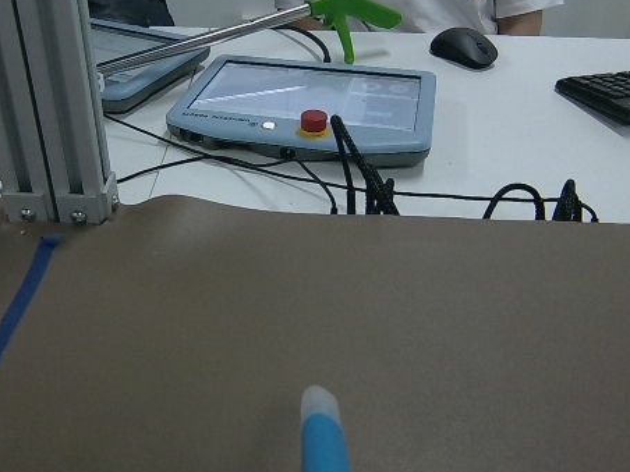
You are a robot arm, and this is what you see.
[request] Camera distance of the spot at (166,358)?
(A) 93 millimeters
(B) 175 millimeters
(C) 331 millimeters
(D) 49 millimeters
[reply] (C) 331 millimeters
[request] Please give distance of the spot at (442,166) from the spot at (523,251).
(A) 597 millimeters
(B) 304 millimeters
[reply] (B) 304 millimeters
[request] Which is at less depth: the spot at (220,148) or the spot at (481,98)?
(A) the spot at (481,98)
(B) the spot at (220,148)
[reply] (B) the spot at (220,148)
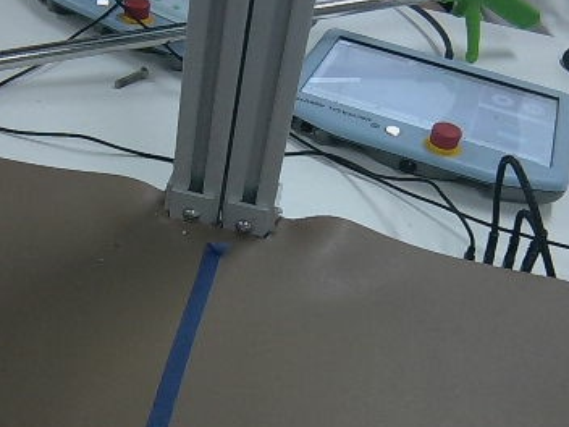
[request] Camera distance of the spot at (298,245)?
(A) 226 millimeters
(B) 111 millimeters
(C) 461 millimeters
[reply] (C) 461 millimeters
[request] Please give distance of the spot at (112,274) from the spot at (298,245).
(A) 63 millimeters
(B) 114 millimeters
(C) 19 millimeters
(D) 35 millimeters
[reply] (B) 114 millimeters
[request] Which is at less depth: the spot at (189,274) or the spot at (555,191)?
(A) the spot at (555,191)
(B) the spot at (189,274)
[reply] (B) the spot at (189,274)
